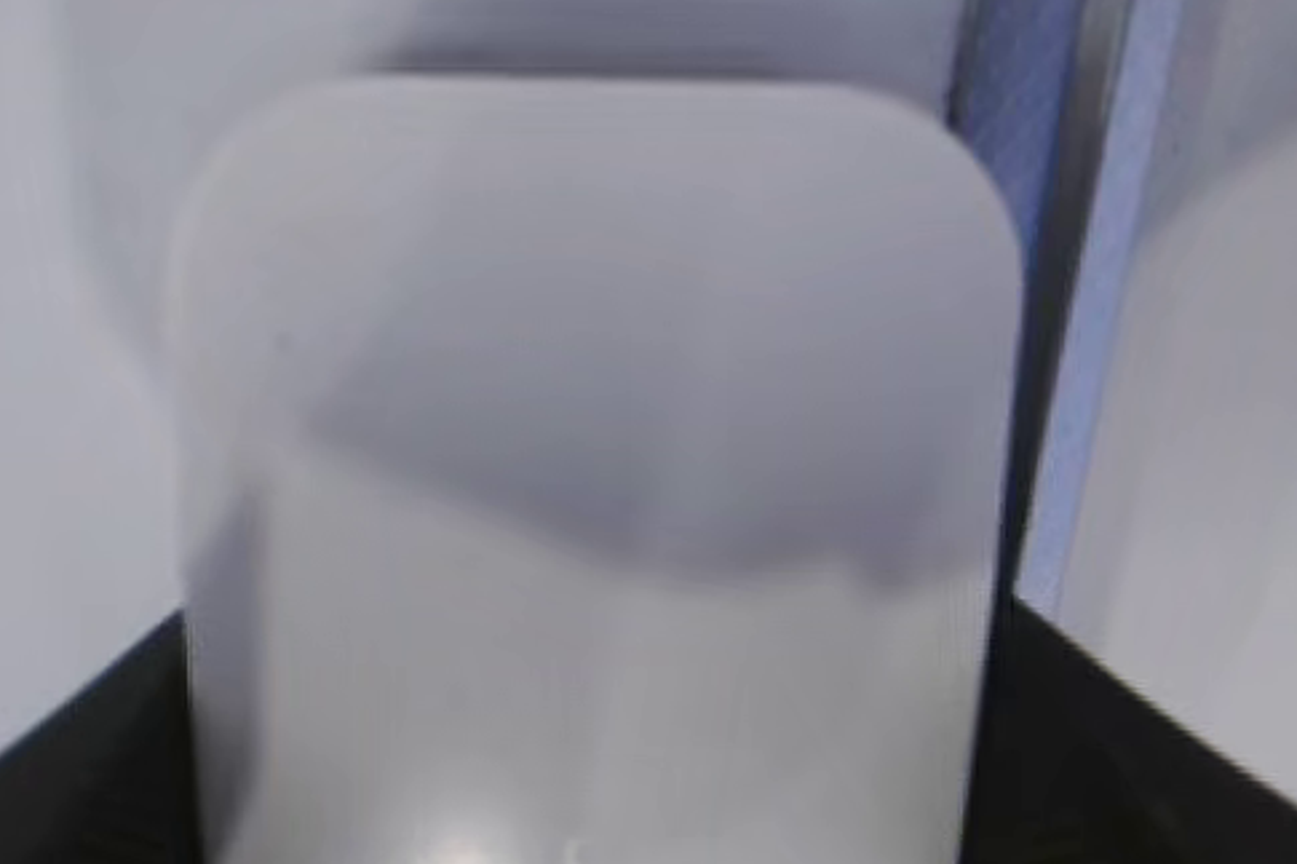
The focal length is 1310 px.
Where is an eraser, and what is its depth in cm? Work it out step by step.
Position in the image: (595, 563)
Edges: (191, 585), (990, 585)
Apparent size = 990 - 191 = 799 px
Physical size ≈ 5.9 cm
Depth = focal length * physical size / apparent size = 1310 * 5.9 / 799 = 9.7 cm
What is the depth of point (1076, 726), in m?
0.09
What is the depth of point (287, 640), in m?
0.10
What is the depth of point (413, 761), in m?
0.10
